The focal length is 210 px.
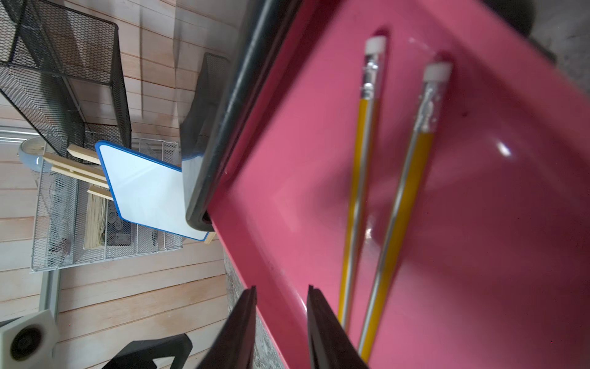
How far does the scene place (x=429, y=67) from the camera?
0.209 feet

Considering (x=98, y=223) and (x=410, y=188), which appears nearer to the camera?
(x=410, y=188)

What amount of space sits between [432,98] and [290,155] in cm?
7.4

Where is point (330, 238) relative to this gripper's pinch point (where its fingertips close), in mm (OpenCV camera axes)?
(28, -19, 28)

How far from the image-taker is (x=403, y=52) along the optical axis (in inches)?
2.85

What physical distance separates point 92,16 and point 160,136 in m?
0.398

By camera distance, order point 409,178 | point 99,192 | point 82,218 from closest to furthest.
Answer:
1. point 409,178
2. point 99,192
3. point 82,218

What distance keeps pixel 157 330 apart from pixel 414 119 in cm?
80.0

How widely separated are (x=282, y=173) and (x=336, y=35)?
0.247 ft

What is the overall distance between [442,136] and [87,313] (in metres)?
0.821

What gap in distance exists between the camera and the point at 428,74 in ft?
0.212

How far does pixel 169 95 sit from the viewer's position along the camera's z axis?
1.802 ft

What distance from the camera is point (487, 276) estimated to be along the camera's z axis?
0.250ft

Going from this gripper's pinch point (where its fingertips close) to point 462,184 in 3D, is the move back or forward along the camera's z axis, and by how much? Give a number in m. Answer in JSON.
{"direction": "back", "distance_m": 0.022}

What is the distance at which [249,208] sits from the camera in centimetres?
17.6

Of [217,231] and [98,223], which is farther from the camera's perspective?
[98,223]

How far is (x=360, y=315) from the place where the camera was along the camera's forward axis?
0.123 m

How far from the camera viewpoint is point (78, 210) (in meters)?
0.561

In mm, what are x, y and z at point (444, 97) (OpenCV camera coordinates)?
(53, -26, 67)

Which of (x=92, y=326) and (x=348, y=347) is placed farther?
(x=92, y=326)

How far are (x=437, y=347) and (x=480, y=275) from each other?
4.3 centimetres

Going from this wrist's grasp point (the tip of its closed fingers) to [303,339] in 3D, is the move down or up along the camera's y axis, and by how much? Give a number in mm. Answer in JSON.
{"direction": "down", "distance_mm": 58}

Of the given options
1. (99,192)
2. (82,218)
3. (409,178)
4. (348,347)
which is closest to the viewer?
(348,347)

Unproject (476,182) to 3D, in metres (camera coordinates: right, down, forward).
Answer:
(0.066, 0.000, 0.070)

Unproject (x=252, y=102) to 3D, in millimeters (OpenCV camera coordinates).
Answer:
(-11, -26, 74)

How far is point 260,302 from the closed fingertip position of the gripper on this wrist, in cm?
7.0

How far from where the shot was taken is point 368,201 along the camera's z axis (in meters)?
0.101
